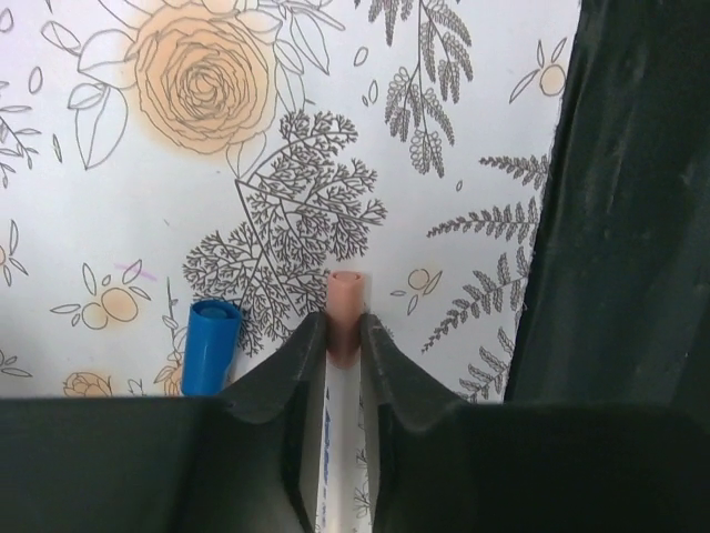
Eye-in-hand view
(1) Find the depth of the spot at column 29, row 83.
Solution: 12.3 cm
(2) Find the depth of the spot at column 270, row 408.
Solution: 7.2 cm
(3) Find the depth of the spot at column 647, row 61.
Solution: 13.0 cm
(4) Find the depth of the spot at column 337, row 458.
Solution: 17.2 cm
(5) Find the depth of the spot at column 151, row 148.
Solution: 13.1 cm
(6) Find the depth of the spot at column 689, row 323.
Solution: 16.0 cm
